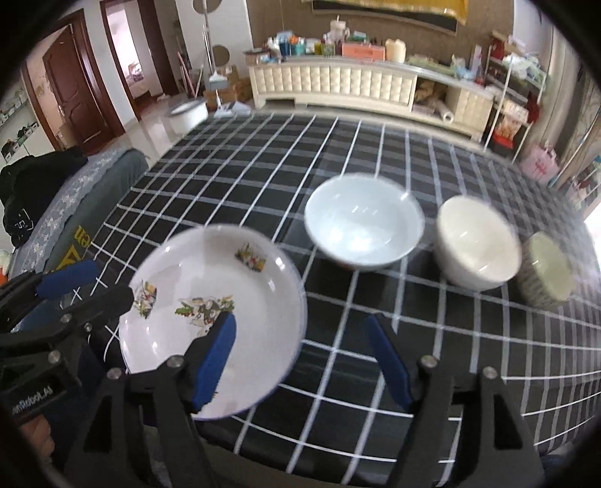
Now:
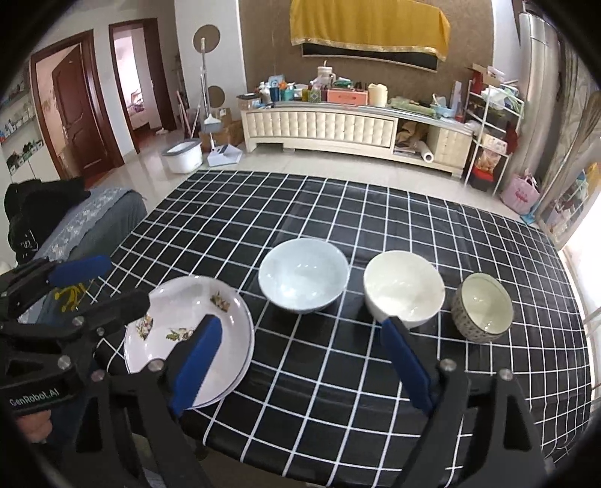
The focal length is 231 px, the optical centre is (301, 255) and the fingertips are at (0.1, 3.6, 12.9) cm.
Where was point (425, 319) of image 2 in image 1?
[505, 279]
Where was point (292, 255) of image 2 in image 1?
[345, 197]
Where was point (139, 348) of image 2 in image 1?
[140, 332]
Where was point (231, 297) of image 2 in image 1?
[266, 251]
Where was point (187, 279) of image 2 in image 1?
[202, 231]
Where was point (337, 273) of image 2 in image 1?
[402, 220]
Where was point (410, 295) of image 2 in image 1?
[478, 252]
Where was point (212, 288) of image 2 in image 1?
[237, 240]
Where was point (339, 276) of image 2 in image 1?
[405, 224]
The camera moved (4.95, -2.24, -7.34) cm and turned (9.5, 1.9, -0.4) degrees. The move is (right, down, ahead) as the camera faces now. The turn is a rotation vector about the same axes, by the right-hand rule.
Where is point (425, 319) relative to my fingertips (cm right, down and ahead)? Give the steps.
In image 1: (505, 279)
Lens distortion: too large to triangulate
Depth by eye ≈ 22.3 cm
Right of the camera ≈ 13.9 cm
Down from the camera ≈ 7.2 cm
Offset = (right, down, depth) − fingertips = (13.9, 7.2, 22.3) − (0.1, 3.6, 12.9) = (13.8, 3.6, 9.4) cm
Between the fingers? no
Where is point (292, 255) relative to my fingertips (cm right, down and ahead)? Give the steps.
In image 1: (345, 197)
Lens distortion: small
With the camera's turn undone = (345, 197) rotated by (-9.5, -1.9, 0.4) degrees = (336, 237)
Disparity in x = 336 − 292 = 44 px
Pixels from centre = 336 − 301 = 35 px
Depth = (focal length × move right − pixels from centre × move ahead) ÷ disparity = (231 × 4.95 − 35 × (-7.34)) ÷ 44 = (1143.45 − (-256.9)) ÷ 44 = 1400.35 ÷ 44 = 31.8 cm
Right of the camera = (x − centre x) × depth ÷ focal length = (292 − 301) × 31.8 ÷ 231 = -1.2 cm
Down from the camera = (y − centre y) × depth ÷ focal length = (255 − 255) × 31.8 ÷ 231 = 0.0 cm
Offset = (right, down, depth) − fingertips = (-1.2, 0.0, 31.8) − (0.1, 3.6, 12.9) = (-1.3, -3.6, 18.9) cm
Between the fingers? no
